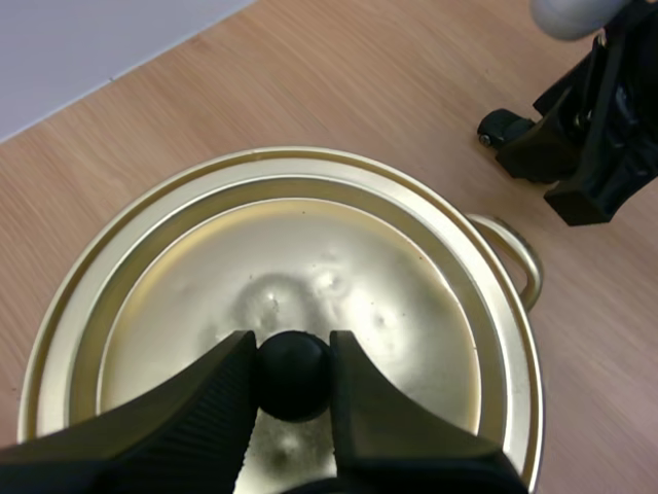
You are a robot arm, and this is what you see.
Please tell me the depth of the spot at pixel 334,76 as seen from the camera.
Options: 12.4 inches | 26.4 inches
12.4 inches

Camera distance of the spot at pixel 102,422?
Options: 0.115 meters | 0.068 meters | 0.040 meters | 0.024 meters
0.068 meters

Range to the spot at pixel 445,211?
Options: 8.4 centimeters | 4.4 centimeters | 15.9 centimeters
15.9 centimeters

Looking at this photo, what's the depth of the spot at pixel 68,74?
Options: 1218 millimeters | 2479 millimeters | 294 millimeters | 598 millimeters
294 millimeters

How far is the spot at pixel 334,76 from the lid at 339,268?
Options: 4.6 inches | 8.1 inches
8.1 inches

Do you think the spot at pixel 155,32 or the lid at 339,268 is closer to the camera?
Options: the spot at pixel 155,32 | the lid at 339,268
the lid at 339,268

